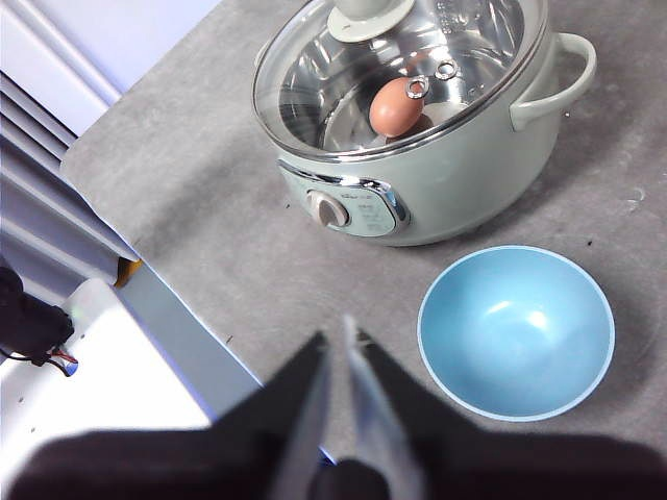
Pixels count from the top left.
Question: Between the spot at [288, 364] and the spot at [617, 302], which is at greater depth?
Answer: spot at [617, 302]

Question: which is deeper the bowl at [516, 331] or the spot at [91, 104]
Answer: spot at [91, 104]

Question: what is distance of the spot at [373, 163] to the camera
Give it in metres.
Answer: 0.324

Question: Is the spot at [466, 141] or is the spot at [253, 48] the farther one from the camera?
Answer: spot at [253, 48]

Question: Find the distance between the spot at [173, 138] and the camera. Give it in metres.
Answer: 0.678

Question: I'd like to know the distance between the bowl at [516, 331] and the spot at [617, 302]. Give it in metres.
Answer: 0.074

